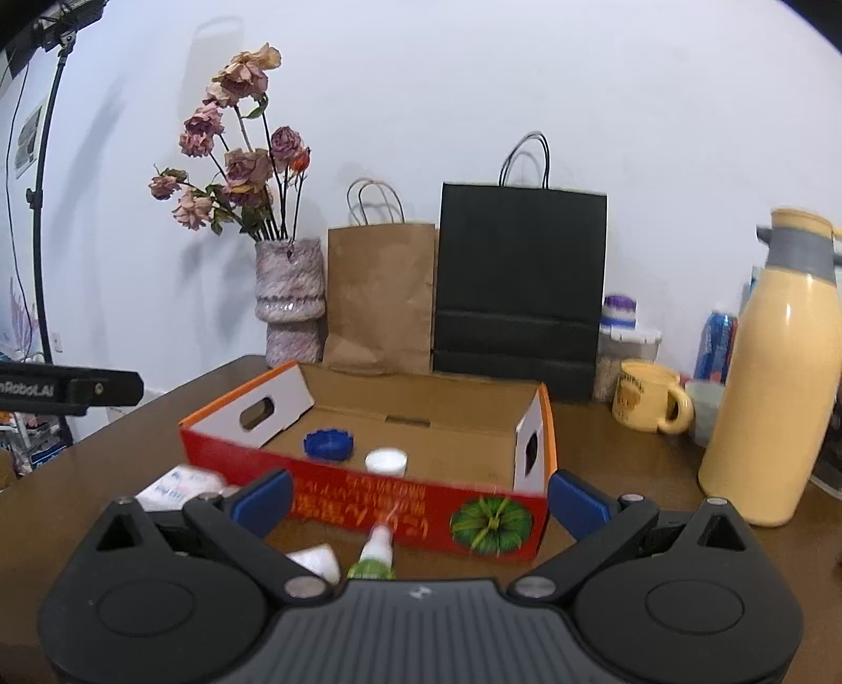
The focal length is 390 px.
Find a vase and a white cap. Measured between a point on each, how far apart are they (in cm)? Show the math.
Vase: at (289, 300), depth ≈ 64.4 cm
White cap: at (387, 462), depth ≈ 38.2 cm
Gap in the image plane ≈ 29.6 cm
Depth gap = 64.4 − 38.2 = 26.2 cm
Distance = √(gap in the image plane² + depth gap²) = √(29.6² + 26.2²) = 39.5 cm
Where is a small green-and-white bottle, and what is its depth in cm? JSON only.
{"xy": [377, 552], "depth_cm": 25.0}
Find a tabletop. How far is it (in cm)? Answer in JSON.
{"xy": [631, 473], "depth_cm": 38.8}
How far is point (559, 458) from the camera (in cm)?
42.9
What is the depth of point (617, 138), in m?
0.53
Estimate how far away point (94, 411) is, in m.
1.09
